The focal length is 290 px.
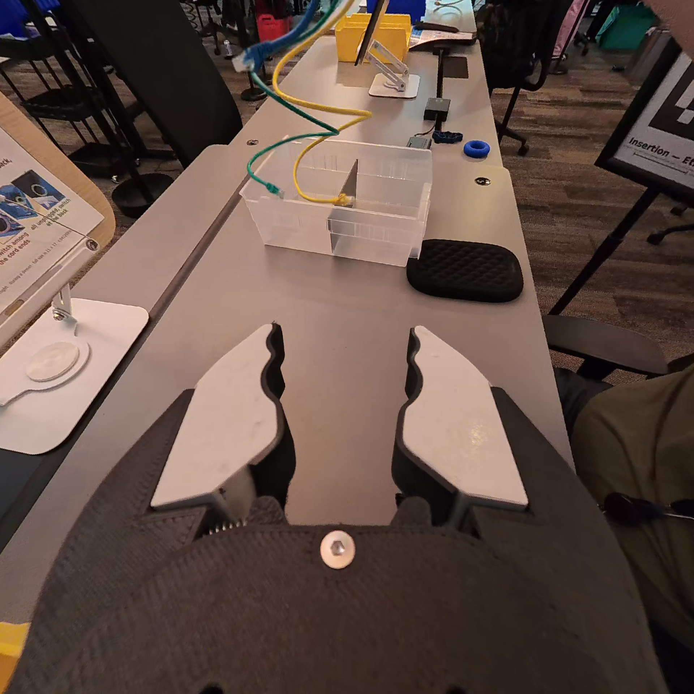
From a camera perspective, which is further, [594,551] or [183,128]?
[183,128]

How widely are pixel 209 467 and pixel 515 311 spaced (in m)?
0.492

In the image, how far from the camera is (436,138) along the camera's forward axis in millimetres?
830

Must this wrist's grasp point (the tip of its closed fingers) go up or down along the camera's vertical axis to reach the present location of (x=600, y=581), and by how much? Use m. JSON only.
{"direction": "down", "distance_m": 0.049}

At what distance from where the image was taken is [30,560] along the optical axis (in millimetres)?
286

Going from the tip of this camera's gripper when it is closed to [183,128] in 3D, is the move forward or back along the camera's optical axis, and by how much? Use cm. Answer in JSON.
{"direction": "forward", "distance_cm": 69.9}

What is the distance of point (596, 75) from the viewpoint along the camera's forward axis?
2.952 metres

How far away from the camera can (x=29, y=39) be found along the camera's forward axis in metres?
1.433

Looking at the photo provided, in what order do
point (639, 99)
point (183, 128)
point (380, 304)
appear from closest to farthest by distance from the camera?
point (380, 304) → point (639, 99) → point (183, 128)

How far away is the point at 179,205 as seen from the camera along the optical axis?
617 millimetres

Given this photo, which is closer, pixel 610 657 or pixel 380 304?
pixel 610 657

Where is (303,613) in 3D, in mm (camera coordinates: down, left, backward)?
(39, 6, -43)

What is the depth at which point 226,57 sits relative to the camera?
341.0 cm

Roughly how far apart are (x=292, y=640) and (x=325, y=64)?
5.504 feet

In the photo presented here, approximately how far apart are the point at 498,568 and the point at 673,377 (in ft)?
1.583

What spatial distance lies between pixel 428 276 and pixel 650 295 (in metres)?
1.613

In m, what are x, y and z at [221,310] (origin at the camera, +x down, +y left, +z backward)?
(-0.057, 0.198, -0.458)

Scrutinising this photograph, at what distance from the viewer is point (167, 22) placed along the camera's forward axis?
0.824 meters

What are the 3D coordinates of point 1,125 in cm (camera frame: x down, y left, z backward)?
(-21.6, 33.6, -28.3)

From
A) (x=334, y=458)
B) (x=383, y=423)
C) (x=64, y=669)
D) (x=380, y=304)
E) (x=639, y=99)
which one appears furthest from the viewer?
(x=639, y=99)

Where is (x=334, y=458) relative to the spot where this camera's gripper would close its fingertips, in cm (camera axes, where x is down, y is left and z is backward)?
(13.8, 1.4, -19.3)

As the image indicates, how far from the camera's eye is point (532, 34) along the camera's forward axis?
147.7 centimetres

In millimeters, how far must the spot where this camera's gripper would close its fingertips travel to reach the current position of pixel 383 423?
243

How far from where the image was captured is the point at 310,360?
408 mm

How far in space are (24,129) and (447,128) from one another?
37.94 inches

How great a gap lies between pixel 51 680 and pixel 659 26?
15.573 feet

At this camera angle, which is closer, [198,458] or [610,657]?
[610,657]
